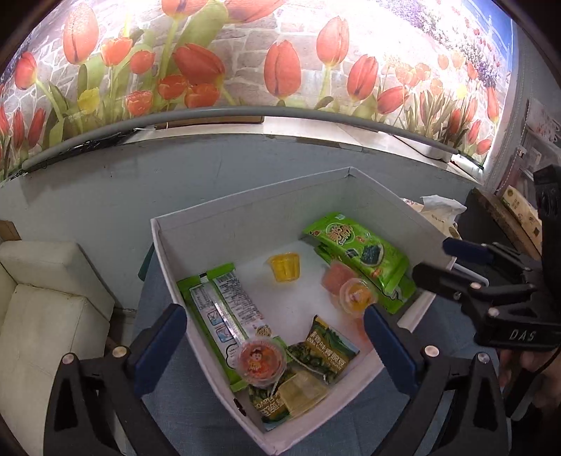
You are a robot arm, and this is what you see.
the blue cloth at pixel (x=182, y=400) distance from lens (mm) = 162
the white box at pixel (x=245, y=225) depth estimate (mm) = 251
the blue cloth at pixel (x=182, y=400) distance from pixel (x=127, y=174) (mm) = 413
